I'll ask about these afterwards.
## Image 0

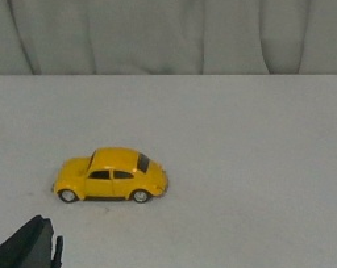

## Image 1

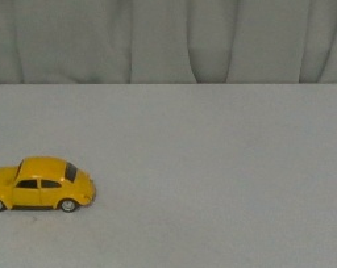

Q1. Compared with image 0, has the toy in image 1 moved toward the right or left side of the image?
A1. left

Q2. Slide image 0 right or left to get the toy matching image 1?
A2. left

